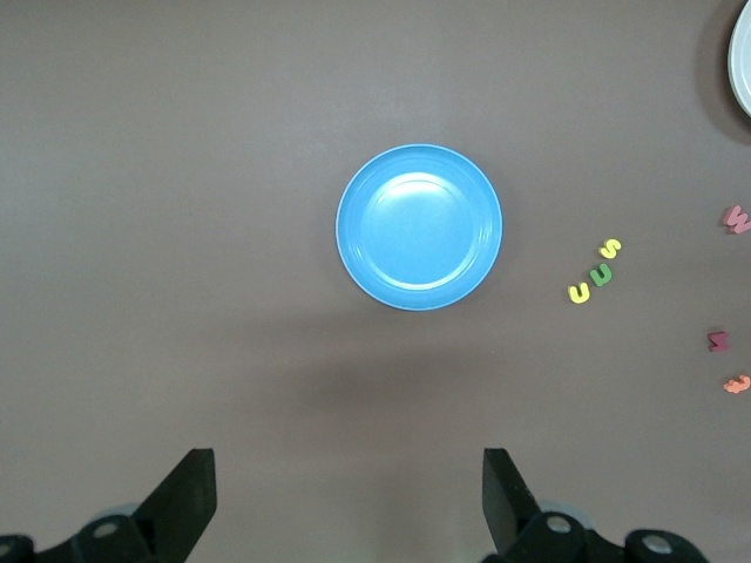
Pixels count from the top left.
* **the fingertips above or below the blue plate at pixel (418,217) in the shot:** below
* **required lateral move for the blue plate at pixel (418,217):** right
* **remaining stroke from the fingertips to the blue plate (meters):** 0.404
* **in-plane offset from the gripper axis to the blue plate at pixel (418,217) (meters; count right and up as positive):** (0.057, 0.112)
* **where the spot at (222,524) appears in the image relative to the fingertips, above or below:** below
